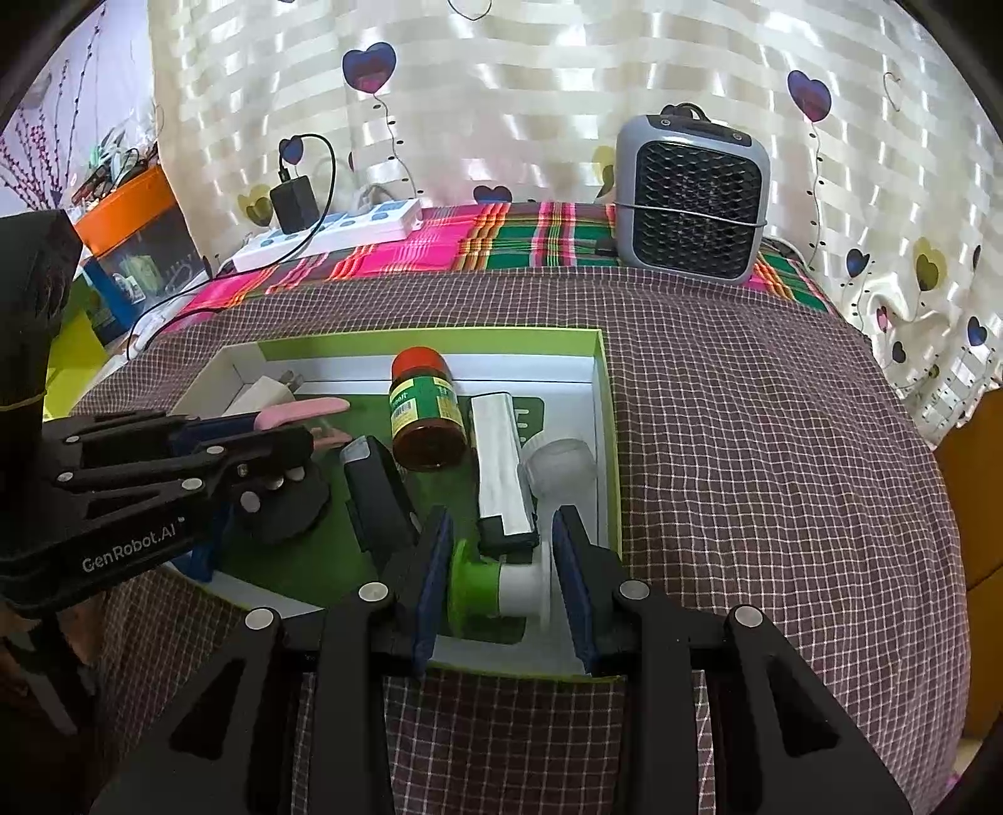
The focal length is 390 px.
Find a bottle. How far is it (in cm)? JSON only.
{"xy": [426, 422], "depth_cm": 14.9}
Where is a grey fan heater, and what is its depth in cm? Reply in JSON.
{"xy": [691, 179], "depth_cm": 20.2}
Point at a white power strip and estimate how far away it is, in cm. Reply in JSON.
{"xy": [388, 222], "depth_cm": 35.4}
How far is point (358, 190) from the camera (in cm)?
41.5
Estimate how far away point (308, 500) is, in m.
0.15
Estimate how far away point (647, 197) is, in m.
0.22
